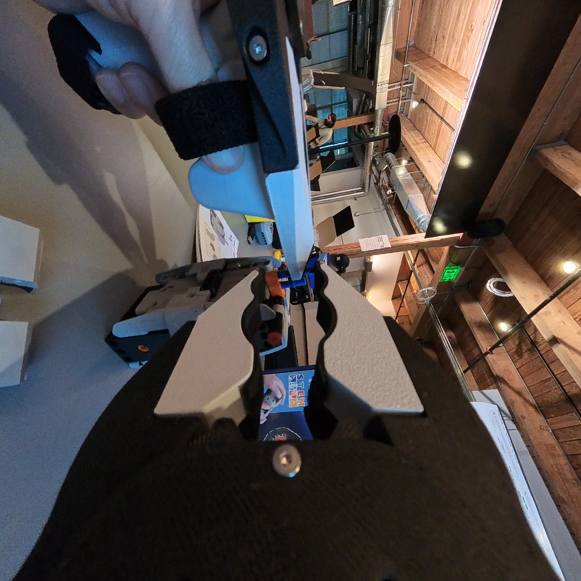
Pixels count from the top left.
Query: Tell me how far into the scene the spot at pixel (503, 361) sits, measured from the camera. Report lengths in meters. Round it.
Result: 3.6
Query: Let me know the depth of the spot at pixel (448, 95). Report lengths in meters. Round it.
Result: 3.7
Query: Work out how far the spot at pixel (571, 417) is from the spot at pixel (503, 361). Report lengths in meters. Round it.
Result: 0.9
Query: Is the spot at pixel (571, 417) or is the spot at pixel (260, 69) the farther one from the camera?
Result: spot at pixel (571, 417)
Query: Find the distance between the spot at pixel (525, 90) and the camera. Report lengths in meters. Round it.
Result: 2.2
